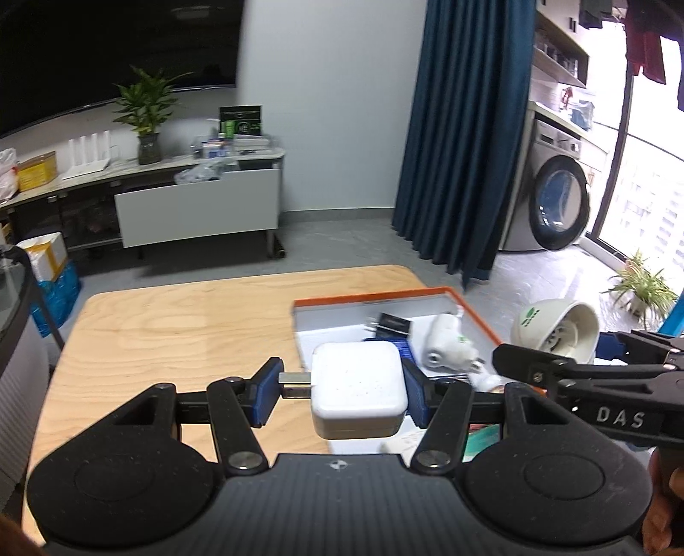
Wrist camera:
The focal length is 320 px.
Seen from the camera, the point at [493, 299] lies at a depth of 127.0 centimeters.
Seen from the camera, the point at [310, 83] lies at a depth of 128.4 centimeters.
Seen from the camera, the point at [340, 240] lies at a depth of 158.3 centimeters.
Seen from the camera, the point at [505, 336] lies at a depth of 106.9 centimeters.
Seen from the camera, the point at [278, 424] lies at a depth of 29.1 centimeters.
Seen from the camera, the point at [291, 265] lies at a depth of 132.9 centimeters.
